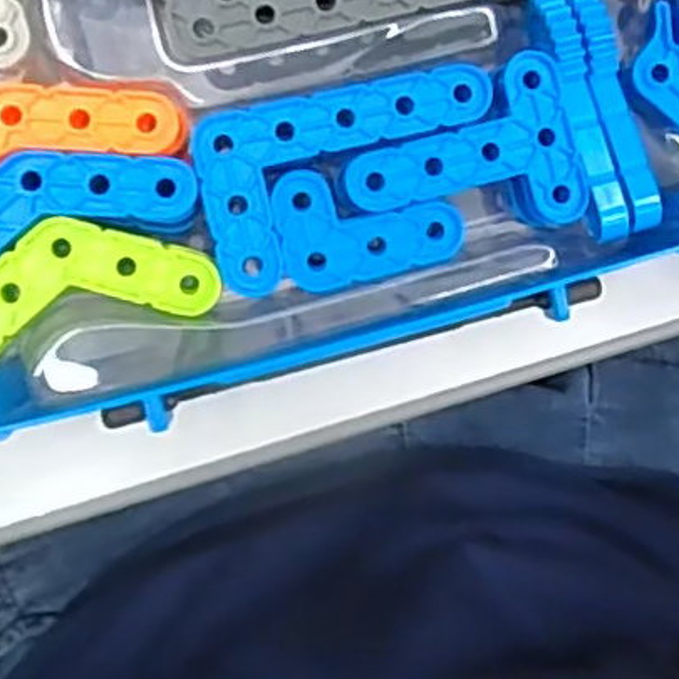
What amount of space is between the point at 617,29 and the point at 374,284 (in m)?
0.076

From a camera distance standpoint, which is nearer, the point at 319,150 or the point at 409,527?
the point at 319,150

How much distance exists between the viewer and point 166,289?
204mm

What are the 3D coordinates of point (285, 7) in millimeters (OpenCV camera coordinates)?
(-11, -68, 200)

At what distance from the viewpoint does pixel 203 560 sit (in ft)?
1.260

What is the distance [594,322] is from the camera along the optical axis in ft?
0.908

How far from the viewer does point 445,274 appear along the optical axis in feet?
0.690

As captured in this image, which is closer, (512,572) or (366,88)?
(366,88)

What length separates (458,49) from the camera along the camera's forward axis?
0.203 metres

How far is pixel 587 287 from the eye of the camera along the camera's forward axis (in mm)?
237

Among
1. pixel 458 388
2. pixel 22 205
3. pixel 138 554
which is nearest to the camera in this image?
pixel 22 205

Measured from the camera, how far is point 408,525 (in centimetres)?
33.5

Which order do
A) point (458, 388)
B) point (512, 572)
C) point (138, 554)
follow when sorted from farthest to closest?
point (138, 554), point (512, 572), point (458, 388)

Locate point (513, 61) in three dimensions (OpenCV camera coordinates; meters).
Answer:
(0.037, -0.059, 0.203)

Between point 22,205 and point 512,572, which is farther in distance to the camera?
point 512,572

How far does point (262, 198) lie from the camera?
20.5 centimetres

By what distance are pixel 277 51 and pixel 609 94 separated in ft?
0.234

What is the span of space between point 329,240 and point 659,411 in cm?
25.7

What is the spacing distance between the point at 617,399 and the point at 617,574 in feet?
0.322

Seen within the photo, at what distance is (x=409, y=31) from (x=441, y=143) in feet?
0.080

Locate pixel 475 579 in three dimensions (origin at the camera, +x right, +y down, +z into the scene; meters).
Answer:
(0.042, 0.072, 0.307)

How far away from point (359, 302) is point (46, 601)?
282 millimetres

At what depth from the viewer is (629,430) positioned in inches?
16.35
